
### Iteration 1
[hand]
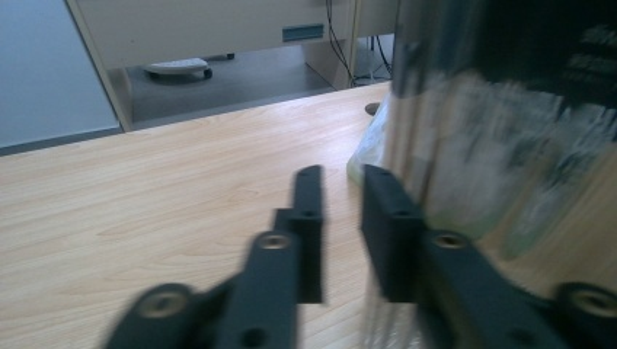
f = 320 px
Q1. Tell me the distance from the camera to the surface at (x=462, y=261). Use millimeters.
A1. 62 mm.

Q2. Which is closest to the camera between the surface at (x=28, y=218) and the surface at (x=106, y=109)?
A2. The surface at (x=28, y=218).


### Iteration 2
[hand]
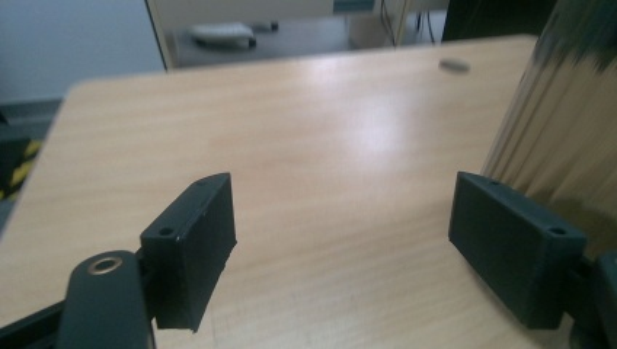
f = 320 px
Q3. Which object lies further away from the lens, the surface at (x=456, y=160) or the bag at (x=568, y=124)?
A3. The surface at (x=456, y=160).

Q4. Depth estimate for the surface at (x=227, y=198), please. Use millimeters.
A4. 93 mm.

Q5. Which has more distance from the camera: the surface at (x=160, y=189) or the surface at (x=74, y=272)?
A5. The surface at (x=160, y=189).

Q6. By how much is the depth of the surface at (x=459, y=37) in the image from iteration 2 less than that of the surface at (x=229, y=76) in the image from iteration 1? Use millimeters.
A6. 577 mm.

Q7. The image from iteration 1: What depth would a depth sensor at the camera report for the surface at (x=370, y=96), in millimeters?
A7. 530 mm.

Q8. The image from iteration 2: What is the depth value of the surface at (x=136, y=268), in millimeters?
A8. 61 mm.

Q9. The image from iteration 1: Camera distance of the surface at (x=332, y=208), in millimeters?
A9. 334 mm.

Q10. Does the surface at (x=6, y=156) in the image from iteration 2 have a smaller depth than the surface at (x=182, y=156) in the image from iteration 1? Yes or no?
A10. No.

